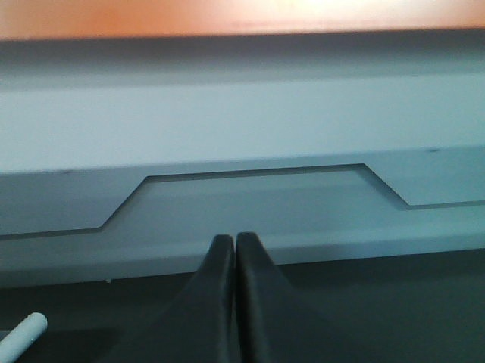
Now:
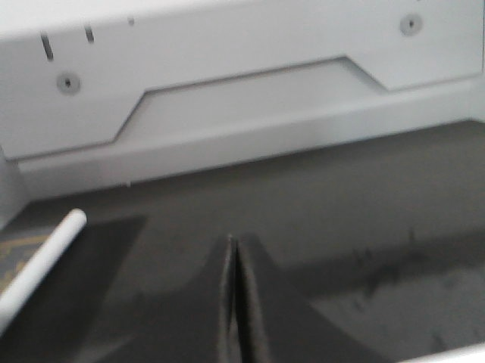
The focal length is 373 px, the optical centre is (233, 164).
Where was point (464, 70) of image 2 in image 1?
out of view
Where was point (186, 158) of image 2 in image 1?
[179, 256]
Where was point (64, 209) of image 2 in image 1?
[28, 304]
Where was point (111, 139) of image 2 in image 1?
[99, 226]
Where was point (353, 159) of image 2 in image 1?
[371, 281]
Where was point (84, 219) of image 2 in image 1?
[44, 325]
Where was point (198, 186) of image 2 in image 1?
hidden
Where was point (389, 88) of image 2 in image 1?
[409, 205]
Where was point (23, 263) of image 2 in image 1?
out of view
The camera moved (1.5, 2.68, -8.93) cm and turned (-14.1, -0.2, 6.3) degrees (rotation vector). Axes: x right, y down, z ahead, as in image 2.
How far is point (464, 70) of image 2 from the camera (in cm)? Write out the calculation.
In image 1: out of view, so can't triangulate
Depth ~ 98.9 cm
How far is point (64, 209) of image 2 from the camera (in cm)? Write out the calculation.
In image 1: (28, 304)
Lens distortion: small
Without the rotation = (28, 304) rotated by (14.1, 0.2, -6.3) degrees = (53, 226)
Disparity in y = 226 - 209 = 17 px
Pixels from centre = 226 - 164 = 62 px
Depth = (focal length * move down - pixels from centre * move ahead) / disparity = (373 * 2.68 - 62 * (-8.93)) / 17 = (999.64 - (-553.66)) / 17 = 1553.3 / 17 = 91.4 cm
